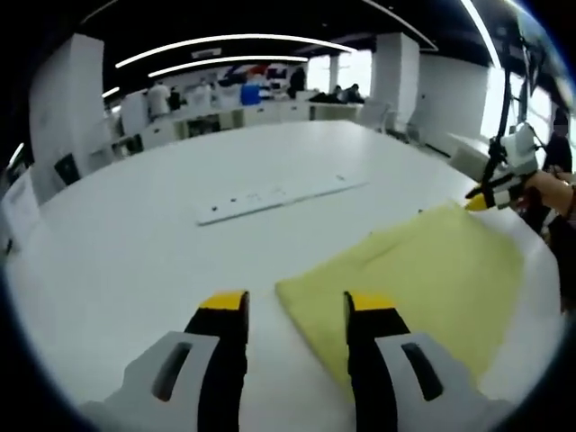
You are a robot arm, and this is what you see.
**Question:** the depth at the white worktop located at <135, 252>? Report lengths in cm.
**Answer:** 18.6

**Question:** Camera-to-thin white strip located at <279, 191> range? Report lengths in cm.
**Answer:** 30.9

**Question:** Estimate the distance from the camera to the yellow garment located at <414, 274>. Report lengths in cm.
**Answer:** 17.0

